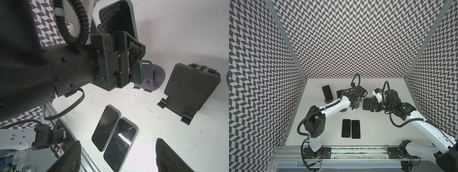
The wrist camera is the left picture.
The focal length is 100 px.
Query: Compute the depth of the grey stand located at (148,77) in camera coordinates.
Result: 255 mm.
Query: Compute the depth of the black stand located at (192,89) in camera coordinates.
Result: 174 mm.
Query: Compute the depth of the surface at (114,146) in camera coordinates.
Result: 309 mm.
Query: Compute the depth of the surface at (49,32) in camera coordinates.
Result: 583 mm.
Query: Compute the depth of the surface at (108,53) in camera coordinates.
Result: 116 mm.
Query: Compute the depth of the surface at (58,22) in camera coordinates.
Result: 112 mm.
